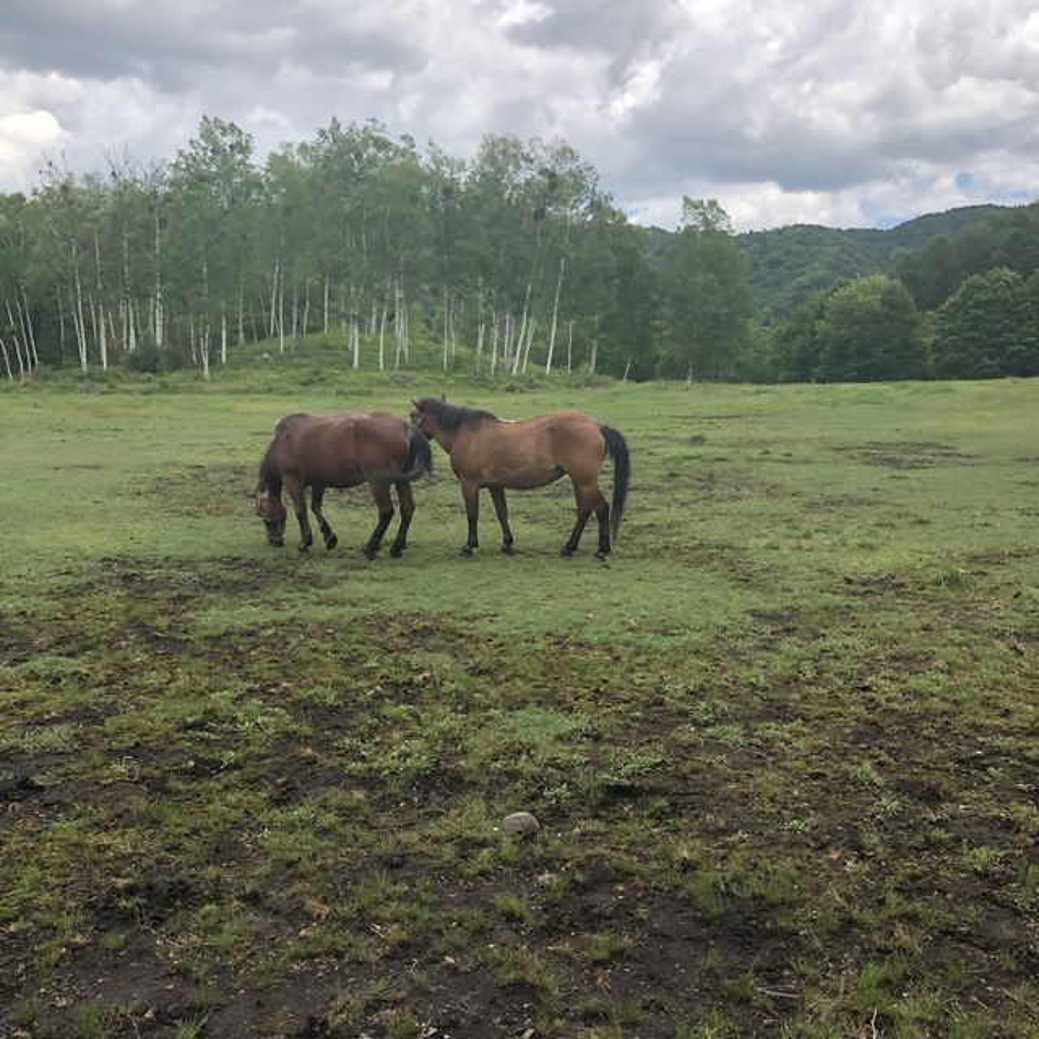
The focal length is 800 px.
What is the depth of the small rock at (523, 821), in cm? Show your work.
Edge pixels: (501, 823), (539, 823)
Real span: about 19.3 cm
Apparent span = 539 - 501 = 38 px
Depth = focal length * real span / apparent span = 800 * 19.3 / 38 = 406.3 cm
